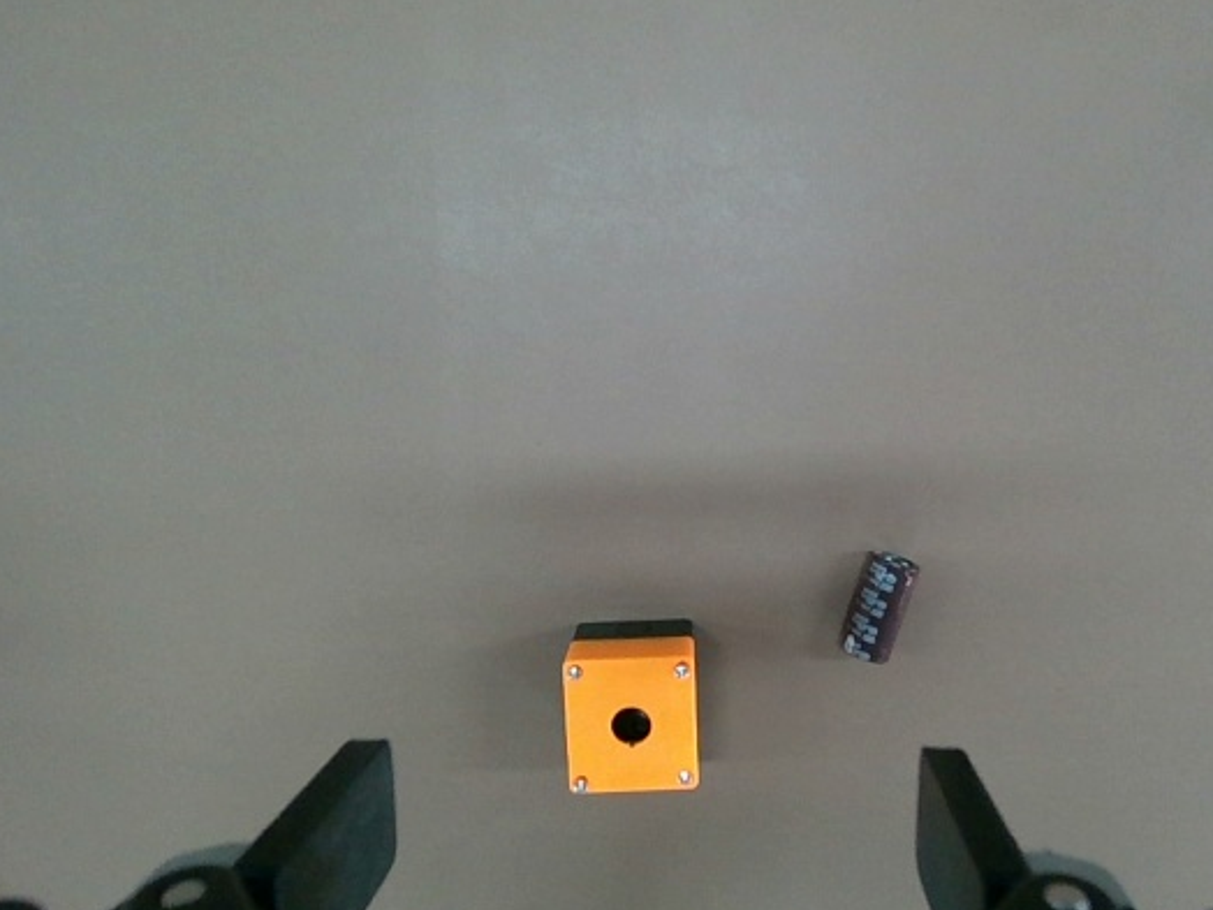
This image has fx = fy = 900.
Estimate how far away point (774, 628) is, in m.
0.55
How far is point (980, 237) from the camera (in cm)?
52.4
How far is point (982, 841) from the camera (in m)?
0.12
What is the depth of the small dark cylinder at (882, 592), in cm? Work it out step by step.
Real size ≈ 6.5 cm
Edges: (860, 658), (895, 554)
Size in pixels = √((895 − 860)² + (658 − 554)²) = 110 px
Distance from the camera = focal length × real size ÷ size in pixels = 900 × 6.5 ÷ 110 = 53.2 cm
